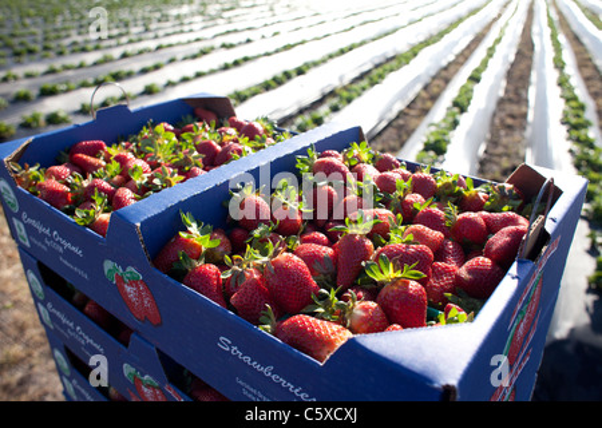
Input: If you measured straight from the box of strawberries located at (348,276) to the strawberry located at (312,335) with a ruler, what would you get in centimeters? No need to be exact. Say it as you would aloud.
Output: Eight centimetres
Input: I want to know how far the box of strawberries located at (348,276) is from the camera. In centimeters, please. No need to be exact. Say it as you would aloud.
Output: Fifty centimetres
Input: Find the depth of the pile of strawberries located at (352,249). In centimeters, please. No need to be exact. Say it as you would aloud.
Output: Fifty-one centimetres
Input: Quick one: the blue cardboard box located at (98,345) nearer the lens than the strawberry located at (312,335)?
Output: No
